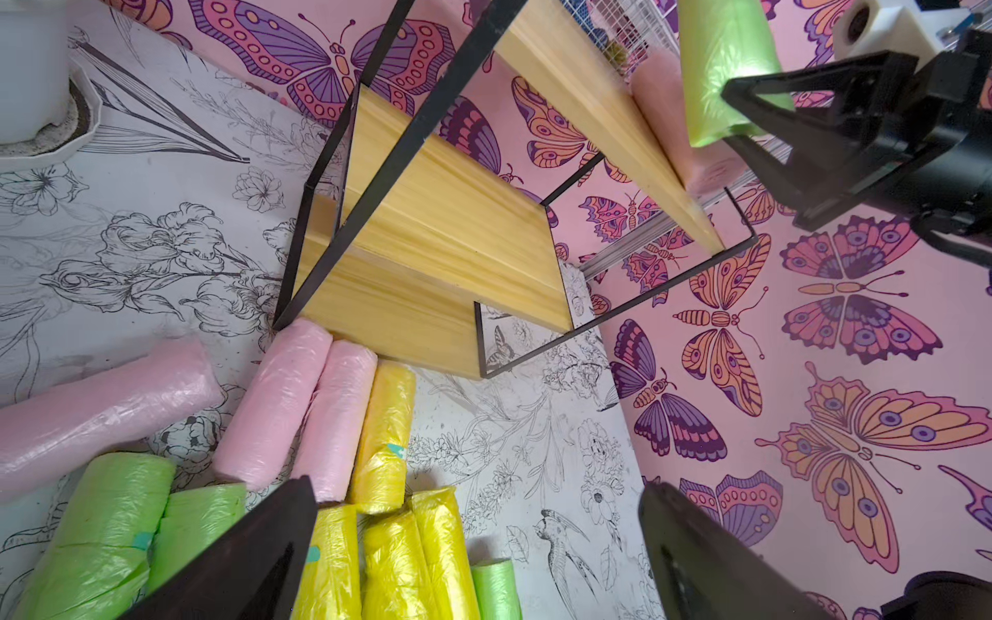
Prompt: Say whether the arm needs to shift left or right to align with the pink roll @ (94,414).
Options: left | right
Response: left

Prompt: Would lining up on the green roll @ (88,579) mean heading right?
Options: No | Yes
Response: No

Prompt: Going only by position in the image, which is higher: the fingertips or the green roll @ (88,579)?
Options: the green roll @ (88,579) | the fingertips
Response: the fingertips

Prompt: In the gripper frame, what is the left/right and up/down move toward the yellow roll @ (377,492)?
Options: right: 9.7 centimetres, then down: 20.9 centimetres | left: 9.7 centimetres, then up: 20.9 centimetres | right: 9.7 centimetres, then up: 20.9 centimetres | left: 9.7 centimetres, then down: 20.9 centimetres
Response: left: 9.7 centimetres, then down: 20.9 centimetres

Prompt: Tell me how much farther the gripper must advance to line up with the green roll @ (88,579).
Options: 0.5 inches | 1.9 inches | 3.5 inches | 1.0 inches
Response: 1.9 inches

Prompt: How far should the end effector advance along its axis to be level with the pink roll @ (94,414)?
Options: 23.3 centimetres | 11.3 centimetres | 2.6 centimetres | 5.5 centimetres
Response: 11.3 centimetres

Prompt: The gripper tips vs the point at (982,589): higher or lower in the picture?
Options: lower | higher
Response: higher

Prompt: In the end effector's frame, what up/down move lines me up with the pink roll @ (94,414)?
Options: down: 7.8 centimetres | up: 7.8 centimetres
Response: down: 7.8 centimetres

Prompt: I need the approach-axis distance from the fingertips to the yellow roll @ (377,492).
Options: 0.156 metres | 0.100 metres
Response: 0.156 metres

